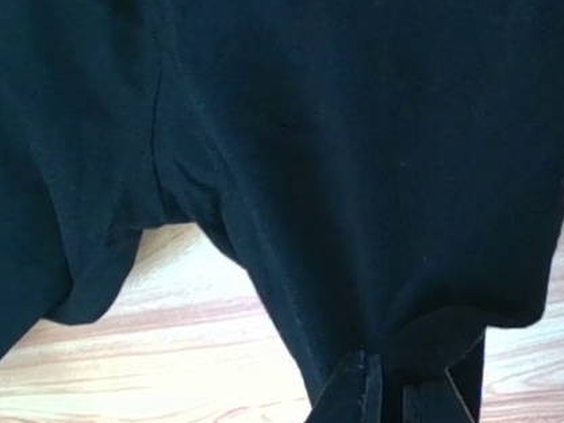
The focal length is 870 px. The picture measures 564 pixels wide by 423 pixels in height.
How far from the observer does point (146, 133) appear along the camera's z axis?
32.1 cm

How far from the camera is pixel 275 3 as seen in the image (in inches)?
10.74

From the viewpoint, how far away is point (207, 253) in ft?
1.105

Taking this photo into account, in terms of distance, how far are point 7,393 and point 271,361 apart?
14.4cm

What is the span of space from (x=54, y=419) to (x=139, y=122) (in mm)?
164

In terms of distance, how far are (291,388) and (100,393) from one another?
0.308 feet

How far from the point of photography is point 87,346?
1.254 ft

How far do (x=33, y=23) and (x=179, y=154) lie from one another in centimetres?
6.7

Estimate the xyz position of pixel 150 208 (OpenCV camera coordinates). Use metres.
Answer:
(-0.047, -0.001, 0.331)

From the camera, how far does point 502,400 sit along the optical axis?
1.000 ft

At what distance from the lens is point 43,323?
1.272 ft

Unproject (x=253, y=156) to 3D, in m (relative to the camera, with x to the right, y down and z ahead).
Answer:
(-0.008, -0.017, 0.271)

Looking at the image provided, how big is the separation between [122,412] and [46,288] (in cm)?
6.9

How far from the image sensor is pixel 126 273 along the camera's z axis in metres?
0.350

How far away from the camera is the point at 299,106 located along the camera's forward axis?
27.1 centimetres

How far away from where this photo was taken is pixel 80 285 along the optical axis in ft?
1.155

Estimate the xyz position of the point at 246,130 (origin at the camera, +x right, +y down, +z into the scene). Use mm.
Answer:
(-10, -25, 274)
